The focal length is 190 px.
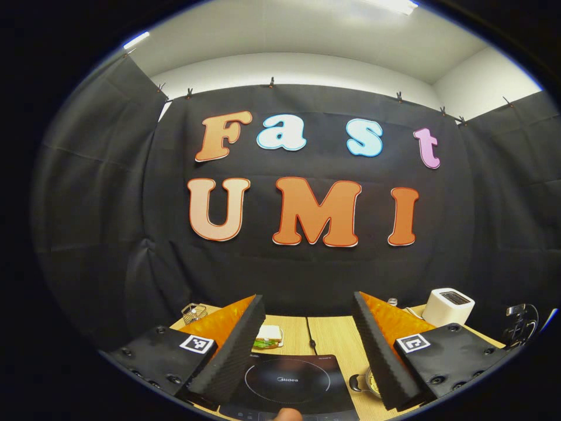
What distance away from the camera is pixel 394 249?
27.15 inches

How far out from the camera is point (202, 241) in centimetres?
80.9

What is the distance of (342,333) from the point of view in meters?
0.541

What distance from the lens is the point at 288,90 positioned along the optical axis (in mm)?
832

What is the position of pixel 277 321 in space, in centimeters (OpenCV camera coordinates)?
(-3.0, 53.5, 67.0)

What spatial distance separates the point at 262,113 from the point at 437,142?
0.965m

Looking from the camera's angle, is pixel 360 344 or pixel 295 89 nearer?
pixel 360 344

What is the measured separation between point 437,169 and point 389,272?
644 mm

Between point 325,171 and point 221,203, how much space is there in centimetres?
47.6

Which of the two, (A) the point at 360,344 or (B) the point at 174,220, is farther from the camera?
(B) the point at 174,220

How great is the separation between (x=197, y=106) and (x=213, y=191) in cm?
64.3

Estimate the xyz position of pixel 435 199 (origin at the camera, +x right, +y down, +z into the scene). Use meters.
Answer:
(0.744, -0.062, 0.674)

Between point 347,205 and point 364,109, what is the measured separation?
23.07 inches

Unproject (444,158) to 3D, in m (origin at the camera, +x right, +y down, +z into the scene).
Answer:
(0.866, -0.329, 0.675)

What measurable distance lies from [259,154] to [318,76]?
1095 millimetres

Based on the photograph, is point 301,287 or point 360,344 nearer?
point 360,344

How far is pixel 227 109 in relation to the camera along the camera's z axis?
0.859m

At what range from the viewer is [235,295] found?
31.49 inches

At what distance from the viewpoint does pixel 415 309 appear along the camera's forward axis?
603mm

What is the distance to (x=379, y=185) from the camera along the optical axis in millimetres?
717

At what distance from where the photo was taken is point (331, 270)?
0.743m
